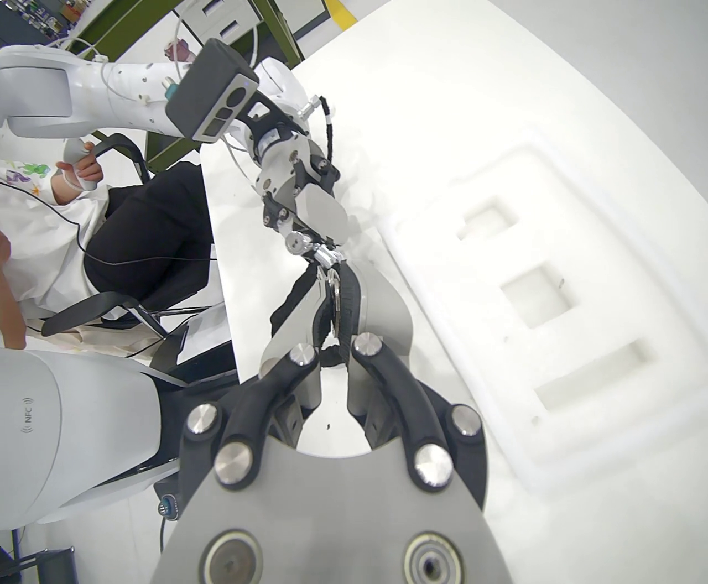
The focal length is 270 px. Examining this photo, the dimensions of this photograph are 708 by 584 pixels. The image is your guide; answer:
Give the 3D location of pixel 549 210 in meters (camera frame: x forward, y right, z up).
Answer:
(0.260, 0.214, 0.074)

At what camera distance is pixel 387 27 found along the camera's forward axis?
44.9cm

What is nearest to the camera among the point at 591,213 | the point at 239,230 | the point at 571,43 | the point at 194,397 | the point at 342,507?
the point at 342,507

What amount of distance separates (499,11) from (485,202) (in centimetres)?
34.9

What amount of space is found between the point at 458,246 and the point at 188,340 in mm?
808

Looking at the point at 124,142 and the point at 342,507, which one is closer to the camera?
the point at 342,507

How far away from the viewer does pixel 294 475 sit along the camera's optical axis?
58mm

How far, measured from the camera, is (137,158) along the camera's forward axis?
0.786m

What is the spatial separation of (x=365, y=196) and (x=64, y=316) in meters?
0.719

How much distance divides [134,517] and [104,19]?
80.35 inches

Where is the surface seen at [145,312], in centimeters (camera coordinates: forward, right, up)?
(68.5, -52.1, -8.0)

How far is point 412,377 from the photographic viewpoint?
0.078m

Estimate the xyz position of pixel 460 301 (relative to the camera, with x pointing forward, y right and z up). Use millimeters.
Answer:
(270, 121, -20)

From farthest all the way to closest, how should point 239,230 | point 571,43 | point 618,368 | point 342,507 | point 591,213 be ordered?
point 571,43 → point 239,230 → point 591,213 → point 618,368 → point 342,507

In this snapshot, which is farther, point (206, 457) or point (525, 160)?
point (525, 160)

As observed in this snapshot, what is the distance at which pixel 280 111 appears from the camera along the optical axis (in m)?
0.264

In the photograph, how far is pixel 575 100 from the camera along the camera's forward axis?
29.4 centimetres

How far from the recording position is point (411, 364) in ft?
1.013

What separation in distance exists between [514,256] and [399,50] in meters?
0.408

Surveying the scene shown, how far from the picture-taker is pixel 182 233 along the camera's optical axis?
61.0 cm

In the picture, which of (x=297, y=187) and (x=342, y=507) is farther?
(x=297, y=187)

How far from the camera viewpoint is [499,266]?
0.869ft

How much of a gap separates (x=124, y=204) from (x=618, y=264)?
840 millimetres
